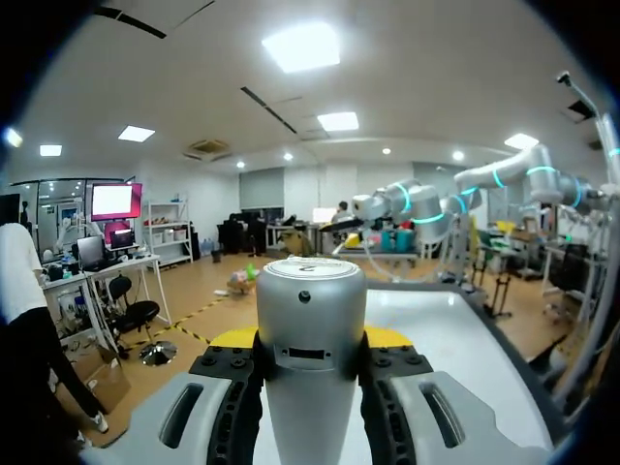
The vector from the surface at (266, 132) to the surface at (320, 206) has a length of 2.4 m.
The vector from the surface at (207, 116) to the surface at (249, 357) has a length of 3.4 m.
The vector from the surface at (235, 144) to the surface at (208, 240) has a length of 2.7 m.
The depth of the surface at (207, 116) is 2.4 m.
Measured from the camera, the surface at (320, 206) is 5.2 m away.
